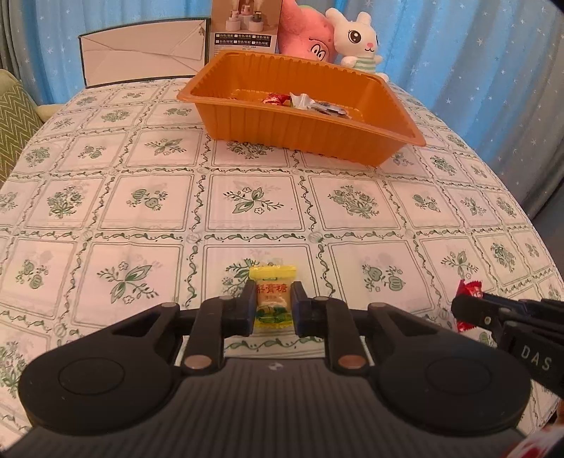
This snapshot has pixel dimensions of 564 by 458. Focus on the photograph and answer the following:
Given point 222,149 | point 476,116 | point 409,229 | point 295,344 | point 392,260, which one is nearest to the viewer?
point 295,344

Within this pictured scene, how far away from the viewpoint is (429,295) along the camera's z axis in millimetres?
194

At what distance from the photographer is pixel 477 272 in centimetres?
21.6

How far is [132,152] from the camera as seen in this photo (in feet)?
0.882

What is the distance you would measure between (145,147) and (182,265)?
0.575 feet

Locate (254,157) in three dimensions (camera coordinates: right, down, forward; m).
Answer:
(-0.023, -0.072, 0.286)

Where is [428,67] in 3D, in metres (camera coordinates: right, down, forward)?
(0.503, -0.511, 0.647)

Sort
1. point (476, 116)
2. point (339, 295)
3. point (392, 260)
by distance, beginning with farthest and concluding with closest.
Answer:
point (476, 116)
point (392, 260)
point (339, 295)

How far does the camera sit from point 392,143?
263mm

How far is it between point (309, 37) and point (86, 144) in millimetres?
458

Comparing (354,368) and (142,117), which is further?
(142,117)

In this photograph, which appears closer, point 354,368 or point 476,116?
point 354,368

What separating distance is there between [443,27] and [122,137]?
919mm

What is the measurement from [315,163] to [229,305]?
8.94 inches

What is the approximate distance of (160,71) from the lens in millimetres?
422

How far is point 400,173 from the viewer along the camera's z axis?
308 millimetres

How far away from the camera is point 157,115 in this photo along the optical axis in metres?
0.326

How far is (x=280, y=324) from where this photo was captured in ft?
0.474

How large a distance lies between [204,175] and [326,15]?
456 millimetres

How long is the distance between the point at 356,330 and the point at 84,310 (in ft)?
0.602

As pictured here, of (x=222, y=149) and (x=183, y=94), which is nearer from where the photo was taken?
(x=183, y=94)

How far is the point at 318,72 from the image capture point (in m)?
0.373

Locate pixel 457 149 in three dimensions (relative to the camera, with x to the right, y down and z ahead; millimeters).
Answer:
(342, -137, 394)
